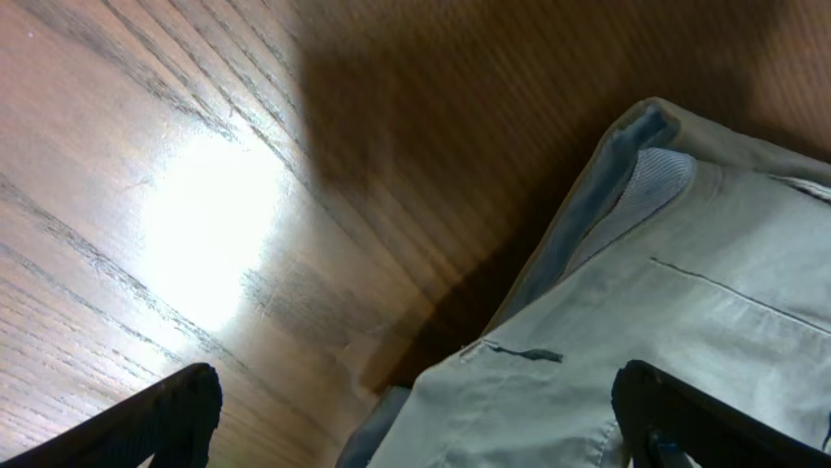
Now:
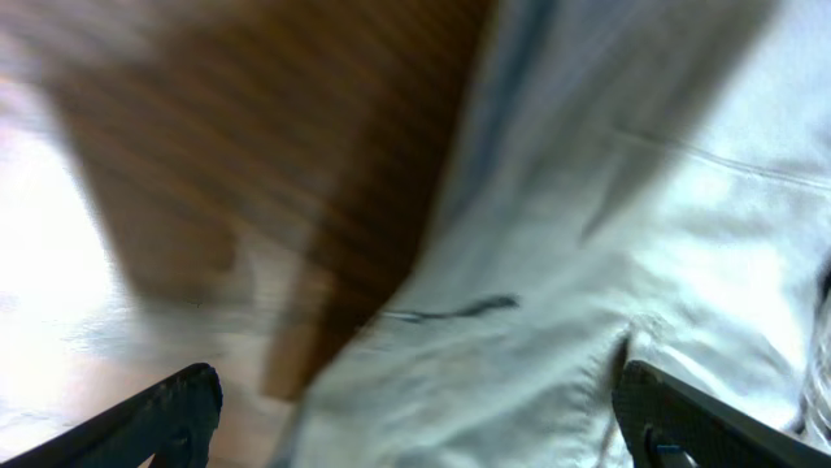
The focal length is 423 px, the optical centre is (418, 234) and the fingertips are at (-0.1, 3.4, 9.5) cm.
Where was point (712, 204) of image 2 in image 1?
[730, 326]
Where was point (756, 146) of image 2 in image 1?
[776, 291]
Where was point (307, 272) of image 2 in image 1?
[418, 302]
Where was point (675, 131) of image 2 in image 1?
[707, 270]
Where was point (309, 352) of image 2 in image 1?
[399, 360]
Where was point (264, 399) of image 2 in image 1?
[359, 387]
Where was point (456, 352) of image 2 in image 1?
[511, 384]
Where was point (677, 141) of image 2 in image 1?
[707, 276]
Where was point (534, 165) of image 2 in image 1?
[594, 273]
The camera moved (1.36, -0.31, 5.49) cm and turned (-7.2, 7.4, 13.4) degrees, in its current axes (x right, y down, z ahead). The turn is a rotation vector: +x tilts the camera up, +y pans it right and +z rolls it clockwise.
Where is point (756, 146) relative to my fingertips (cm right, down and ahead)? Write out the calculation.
In image 1: (776, 291)
Lens distortion: small
With the camera's turn undone = (776, 291) rotated by (7.2, -7.4, -13.4) degrees = (689, 164)
Shift in x = 689 - 756 = -67 px
Pixels from centre = 689 - 418 = 271 px
Depth = (focal length * move right - pixels from centre * move ahead) / shift = (423 * 1.36 - 271 * 5.49) / (-67) = (575.28 - 1487.79) / (-67) = -912.51 / (-67) = 13.6 cm
Right of the camera ≈ 11.0 cm
Down from the camera ≈ -2.9 cm
From the fingertips = (right, down, depth) - fingertips = (11.0, -2.9, 13.6) - (-0.1, 3.4, 9.5) = (11.1, -6.3, 4.1) cm
Would closing now pinch that exact spot? no
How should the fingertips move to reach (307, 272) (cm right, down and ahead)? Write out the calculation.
In image 1: (418, 302)
Lens distortion: small
With the camera's turn undone = (418, 302) rotated by (7.2, -7.4, -13.4) degrees = (373, 253)
Shift in x = 373 - 307 = 66 px
Pixels from centre = 373 - 418 = -45 px
Depth = (focal length * move right - pixels from centre * move ahead) / shift = (423 * 1.36 - (-45) * 5.49) / 66 = (575.28 - (-247.05)) / 66 = 822.33 / 66 = 12.5 cm
Right of the camera = (x - centre x) * depth / focal length = (307 - 418) * 12.5 / 423 = -3.3 cm
Down from the camera = (y - centre y) * depth / focal length = (272 - 234) * 12.5 / 423 = 1.1 cm
From the fingertips = (right, down, depth) - fingertips = (-3.3, 1.1, 12.5) - (-0.1, 3.4, 9.5) = (-3.2, -2.3, 3.0) cm
Would closing now pinch that exact spot? no
